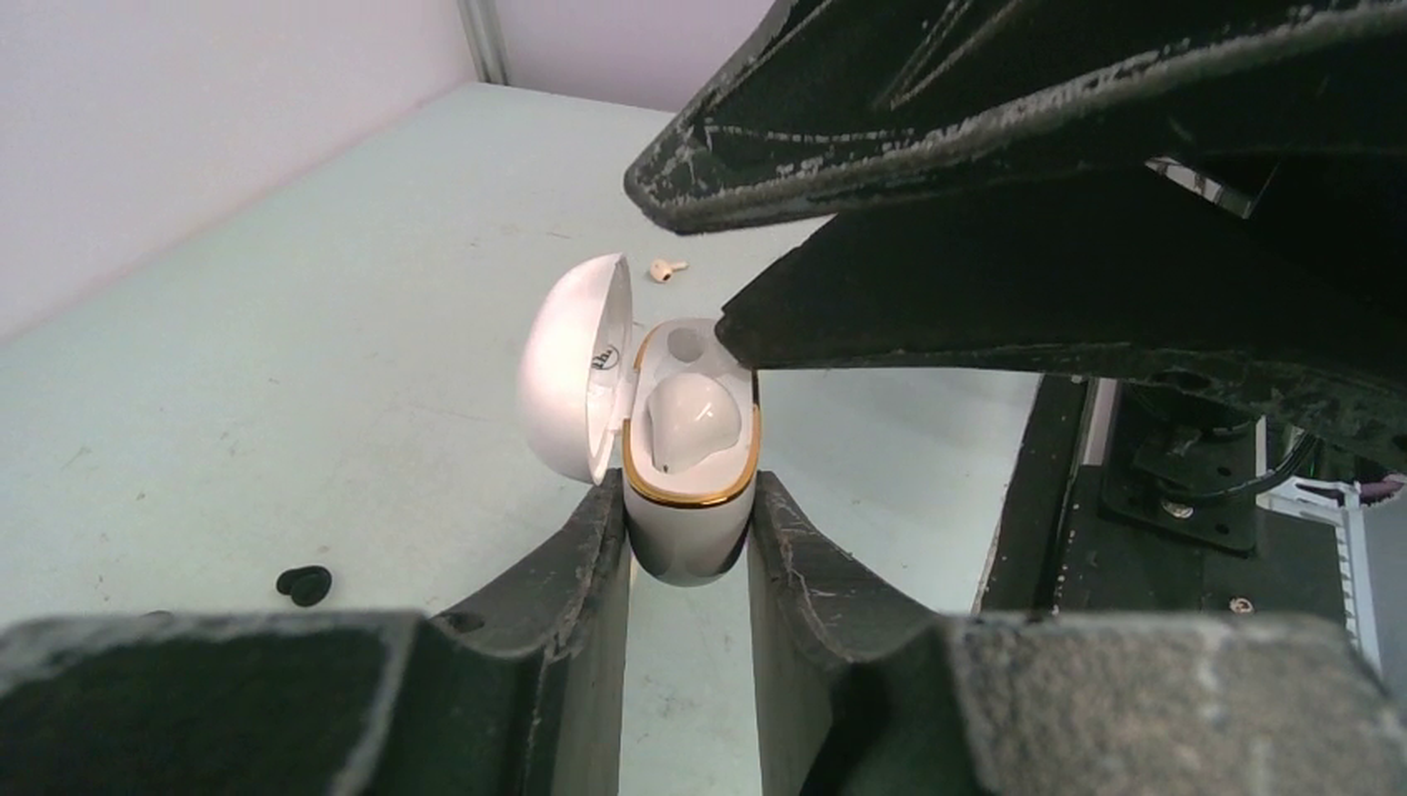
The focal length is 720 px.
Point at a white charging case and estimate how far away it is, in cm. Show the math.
Location: (583, 393)
Edge pixels: (544, 302), (748, 519)
Size in pixels = √((748 - 544)² + (519 - 302)²) = 298 px
Physical size ≈ 4.9 cm
Depth = focal length × physical size / size in pixels = 720 × 4.9 / 298 = 11.8 cm
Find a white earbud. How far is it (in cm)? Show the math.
Location: (696, 418)
Edge pixels: (653, 426), (740, 416)
Size in pixels = √((740 - 653)² + (426 - 416)²) = 88 px
Physical size ≈ 1.4 cm
Depth = focal length × physical size / size in pixels = 720 × 1.4 / 88 = 11.5 cm
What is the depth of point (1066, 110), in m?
0.073
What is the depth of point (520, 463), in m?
0.421
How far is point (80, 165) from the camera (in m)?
0.550
